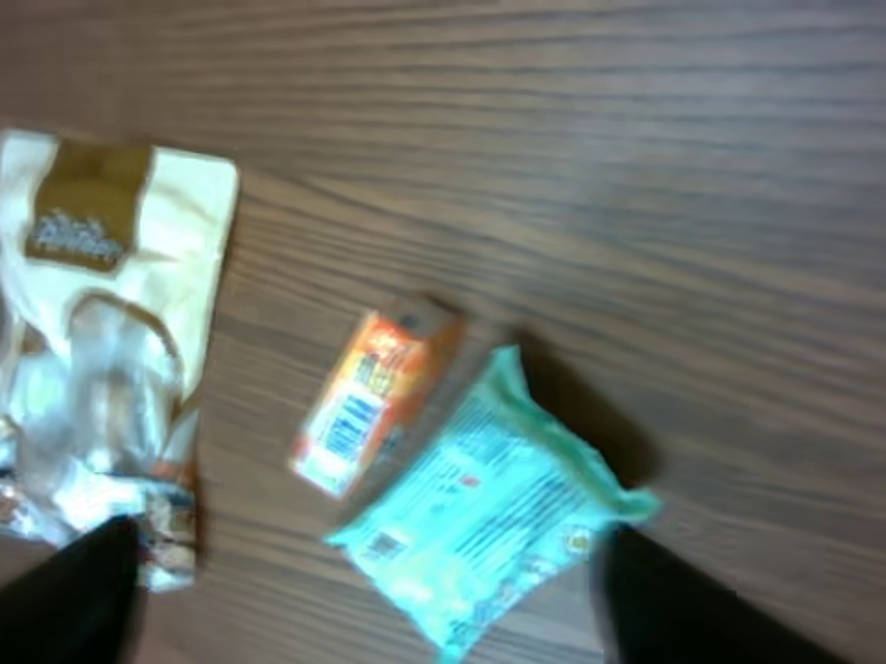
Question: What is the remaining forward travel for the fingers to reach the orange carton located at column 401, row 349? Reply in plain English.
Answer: That'd be 10.9 centimeters.

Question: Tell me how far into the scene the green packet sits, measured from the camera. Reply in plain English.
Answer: 23.3 centimeters, roughly.

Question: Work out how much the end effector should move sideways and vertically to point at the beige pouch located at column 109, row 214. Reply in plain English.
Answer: 13.0 centimeters left and 0.2 centimeters up.

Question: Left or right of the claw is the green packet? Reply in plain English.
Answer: It's right for the green packet.

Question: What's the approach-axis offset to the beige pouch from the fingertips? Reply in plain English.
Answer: Roughly 21.2 centimeters ahead of the tips.

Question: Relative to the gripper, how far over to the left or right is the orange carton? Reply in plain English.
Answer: 0.8 centimeters right or so.

